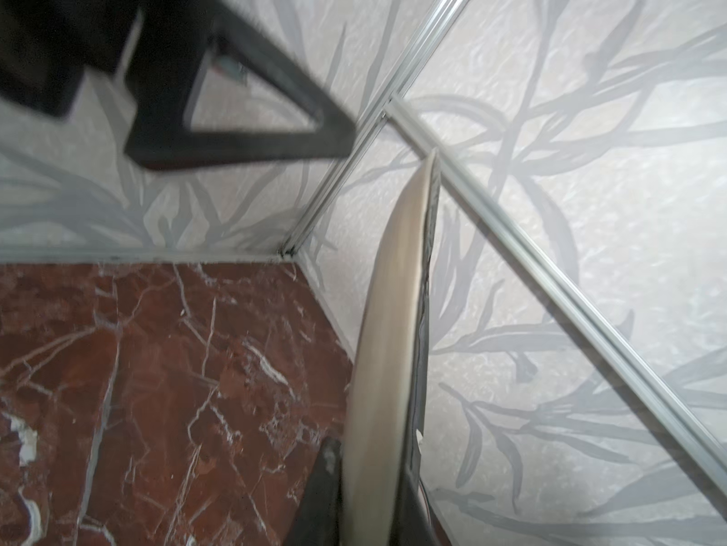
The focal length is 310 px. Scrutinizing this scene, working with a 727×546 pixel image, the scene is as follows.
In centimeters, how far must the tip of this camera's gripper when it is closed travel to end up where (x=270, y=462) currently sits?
40.2

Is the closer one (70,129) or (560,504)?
(70,129)

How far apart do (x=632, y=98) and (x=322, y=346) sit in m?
0.596

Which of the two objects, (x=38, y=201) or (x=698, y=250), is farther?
(x=38, y=201)

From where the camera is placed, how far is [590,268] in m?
0.438

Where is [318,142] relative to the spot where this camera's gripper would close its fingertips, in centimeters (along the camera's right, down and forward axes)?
(-1.4, -9.7, 2.3)

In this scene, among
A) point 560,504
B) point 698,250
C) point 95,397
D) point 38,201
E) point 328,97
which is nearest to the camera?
point 328,97

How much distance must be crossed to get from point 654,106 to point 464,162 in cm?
23.9

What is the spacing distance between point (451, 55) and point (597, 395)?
55.7 cm

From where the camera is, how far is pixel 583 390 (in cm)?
44.7

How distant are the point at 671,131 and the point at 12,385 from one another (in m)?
0.796

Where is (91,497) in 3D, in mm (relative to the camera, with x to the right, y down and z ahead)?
(-271, 209, 296)

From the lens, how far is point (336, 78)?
535 millimetres

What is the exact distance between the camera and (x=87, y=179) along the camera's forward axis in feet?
1.430

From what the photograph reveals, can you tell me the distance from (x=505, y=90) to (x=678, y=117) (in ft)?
0.707

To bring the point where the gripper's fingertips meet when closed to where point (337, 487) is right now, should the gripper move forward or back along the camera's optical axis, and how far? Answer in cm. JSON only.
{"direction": "back", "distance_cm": 2.1}

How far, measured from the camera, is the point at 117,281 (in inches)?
17.46

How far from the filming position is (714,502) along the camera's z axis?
1.224ft

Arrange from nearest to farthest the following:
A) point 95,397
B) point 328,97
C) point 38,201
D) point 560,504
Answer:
point 328,97 → point 95,397 → point 38,201 → point 560,504

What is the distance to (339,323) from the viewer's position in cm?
70.8

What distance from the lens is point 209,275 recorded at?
55.7 cm

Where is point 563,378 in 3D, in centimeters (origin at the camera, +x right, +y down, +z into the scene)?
(29.5, 14.7, 46.2)

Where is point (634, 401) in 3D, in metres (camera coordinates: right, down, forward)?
(0.358, 0.158, 0.413)

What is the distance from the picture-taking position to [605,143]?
0.426 meters

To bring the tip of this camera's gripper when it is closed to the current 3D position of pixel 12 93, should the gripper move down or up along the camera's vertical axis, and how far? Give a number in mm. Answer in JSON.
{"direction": "up", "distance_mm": 96}

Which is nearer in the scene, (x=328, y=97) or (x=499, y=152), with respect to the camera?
(x=328, y=97)

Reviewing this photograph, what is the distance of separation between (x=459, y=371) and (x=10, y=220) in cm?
71.9
